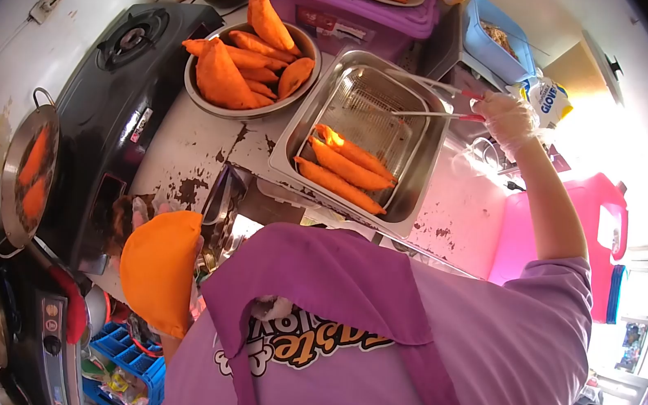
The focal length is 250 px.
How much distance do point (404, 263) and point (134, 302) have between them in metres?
0.338

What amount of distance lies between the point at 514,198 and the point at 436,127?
1.130 ft

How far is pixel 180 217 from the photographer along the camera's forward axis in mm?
290

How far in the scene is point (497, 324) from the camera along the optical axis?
161 millimetres

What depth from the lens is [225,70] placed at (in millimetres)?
358

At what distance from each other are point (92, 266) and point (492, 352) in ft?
2.214

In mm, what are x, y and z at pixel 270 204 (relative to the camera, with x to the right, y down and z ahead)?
(-169, 6, 783)

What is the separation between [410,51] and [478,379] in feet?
2.611

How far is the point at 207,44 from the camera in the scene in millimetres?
351

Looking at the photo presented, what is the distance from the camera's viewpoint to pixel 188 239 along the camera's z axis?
27.9cm

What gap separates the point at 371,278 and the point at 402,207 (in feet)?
1.041

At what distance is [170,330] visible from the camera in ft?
0.879

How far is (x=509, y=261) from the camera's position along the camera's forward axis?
52.2 centimetres

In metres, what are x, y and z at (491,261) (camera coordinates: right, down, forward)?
(0.491, 0.161, 0.600)

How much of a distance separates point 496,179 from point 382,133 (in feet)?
1.237

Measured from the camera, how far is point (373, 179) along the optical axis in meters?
0.437

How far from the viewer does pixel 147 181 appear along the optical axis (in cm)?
47.1

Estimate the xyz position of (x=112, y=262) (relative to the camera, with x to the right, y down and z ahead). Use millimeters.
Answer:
(-284, 75, 241)
